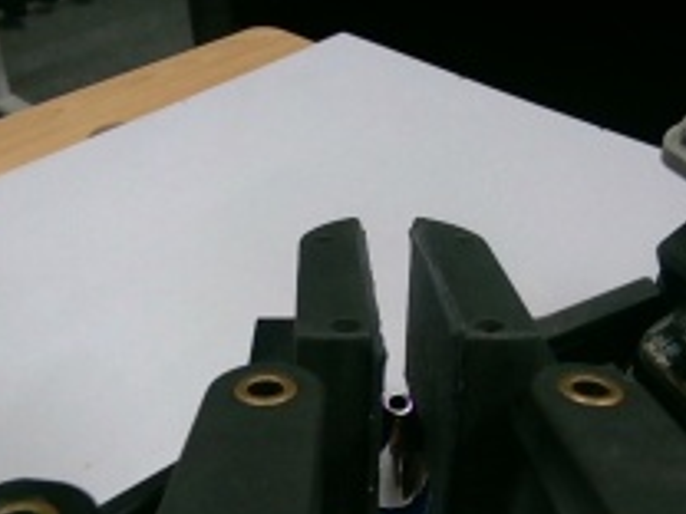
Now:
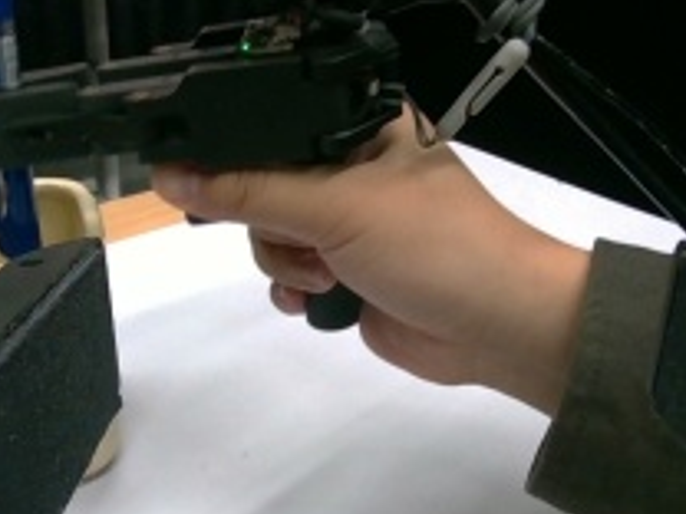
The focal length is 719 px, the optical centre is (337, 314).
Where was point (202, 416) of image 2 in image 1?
[42, 421]
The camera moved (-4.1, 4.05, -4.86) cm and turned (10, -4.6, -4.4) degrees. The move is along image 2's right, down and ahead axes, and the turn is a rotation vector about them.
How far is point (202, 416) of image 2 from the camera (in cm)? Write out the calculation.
Match in image 1: (42, 421)
Lens distortion: small
Without the rotation = (42, 421) rotated by (-10, 4.6, 4.4) degrees = (85, 527)
Shift in x = 85 - 202 = -117 px
Pixels from centre = 85 - 337 = -252 px
Depth = (focal length · move right - pixels from centre · move ahead) / shift = (719 · (-4.1) - (-252) · (-4.86)) / (-117) = (-2947.9 - 1224.72) / (-117) = -4172.62 / (-117) = 35.7 cm
